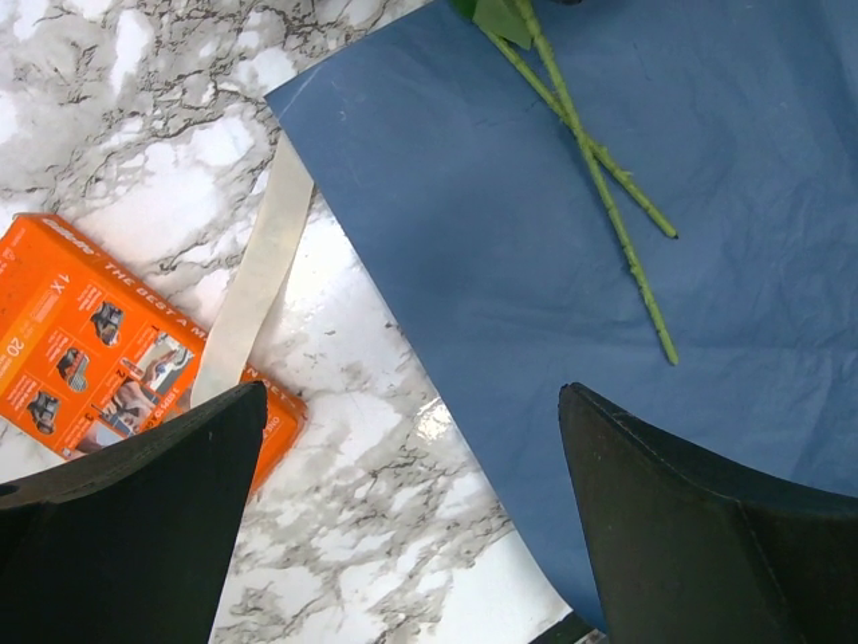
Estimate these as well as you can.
Determine whether the blue wrapping paper sheet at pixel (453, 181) or the orange box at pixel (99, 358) is closer to the gripper's fingertip. -> blue wrapping paper sheet
So is the long green leafy stem at pixel (561, 103) left of the fingers, or right of them? -> right
Along the line the hand is pointing, how far ahead of the fingertips does the long green leafy stem at pixel (561, 103) lie, in inches? A rough figure will do. Leave out the unit. -> 7
